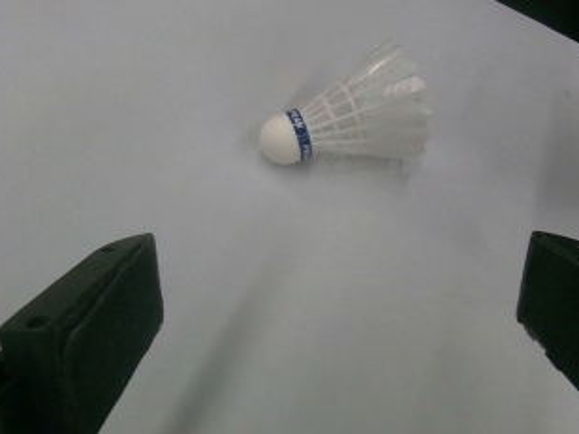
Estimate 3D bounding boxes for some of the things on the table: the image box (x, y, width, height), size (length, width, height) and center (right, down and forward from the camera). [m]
1. white shuttlecock: [259, 41, 171, 124]; [0.070, 0.047, 0.053]; [0.027, -0.042, 0.202] m

